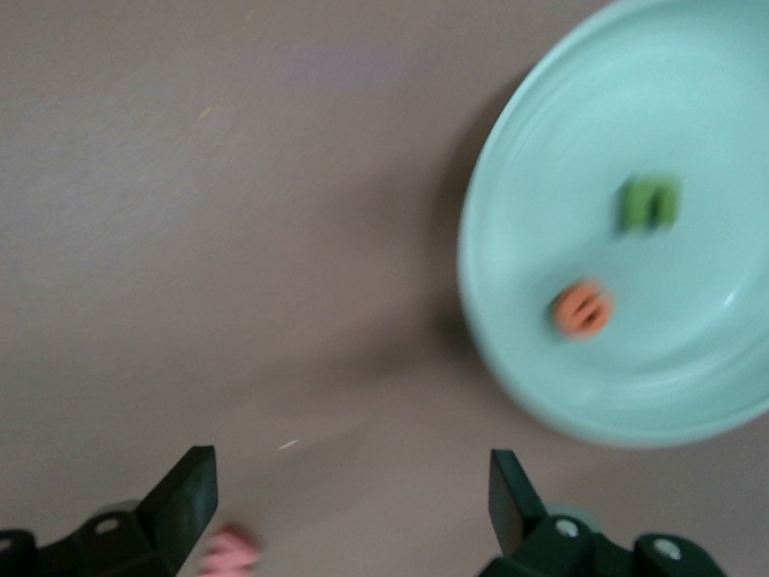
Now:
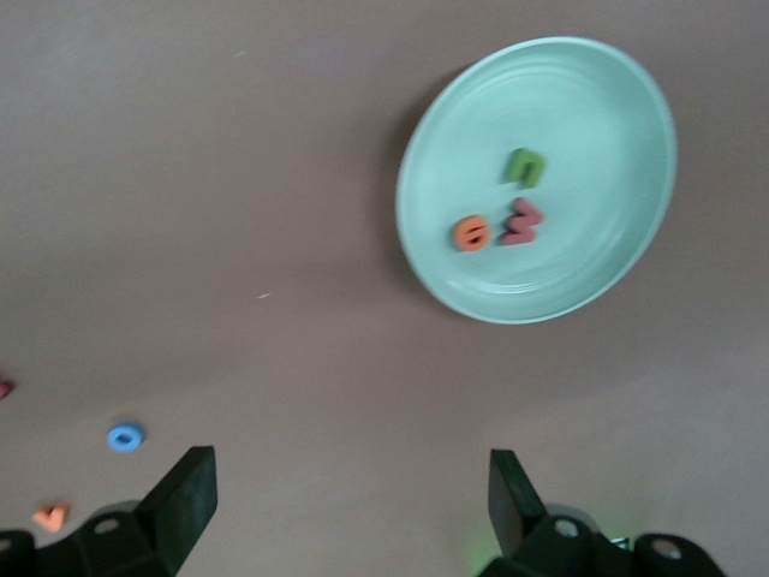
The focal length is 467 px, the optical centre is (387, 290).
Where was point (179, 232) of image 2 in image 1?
[156, 365]
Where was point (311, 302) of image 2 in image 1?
[355, 441]
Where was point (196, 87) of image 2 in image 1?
[156, 161]
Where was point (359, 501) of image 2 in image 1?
out of view
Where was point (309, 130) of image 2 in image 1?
[319, 195]
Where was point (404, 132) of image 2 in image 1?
[457, 177]
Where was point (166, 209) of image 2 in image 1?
[135, 336]
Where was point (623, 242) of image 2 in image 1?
out of view
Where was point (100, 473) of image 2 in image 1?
out of view
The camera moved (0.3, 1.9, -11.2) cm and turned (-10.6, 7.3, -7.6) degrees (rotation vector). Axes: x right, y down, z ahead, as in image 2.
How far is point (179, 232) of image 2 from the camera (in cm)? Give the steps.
Match in image 1: (156, 365)
Lens distortion: small
With the camera's turn undone = (156, 365) rotated by (10.6, -7.3, 7.6) degrees = (76, 243)
Shift in x = 76 - 179 = -103 px
Pixels from centre = 76 - 387 = -311 px
Depth = (focal length * move right - pixels from centre * move ahead) / shift = (467 * 0.3 - (-311) * (-11.2)) / (-103) = (140.1 - 3483.2) / (-103) = -3343.1 / (-103) = 32.5 cm
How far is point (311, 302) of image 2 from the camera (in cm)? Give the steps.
Match in image 1: (355, 441)
Lens distortion: small
With the camera's turn undone = (355, 441) rotated by (10.6, -7.3, 7.6) degrees = (283, 343)
Shift in y = 343 - 302 = 41 px
Pixels from centre = 343 - 290 = 53 px
Depth = (focal length * move down - pixels from centre * move ahead) / shift = (467 * 1.9 - 53 * (-11.2)) / 41 = (887.3 - (-593.6)) / 41 = 1480.9 / 41 = 36.1 cm
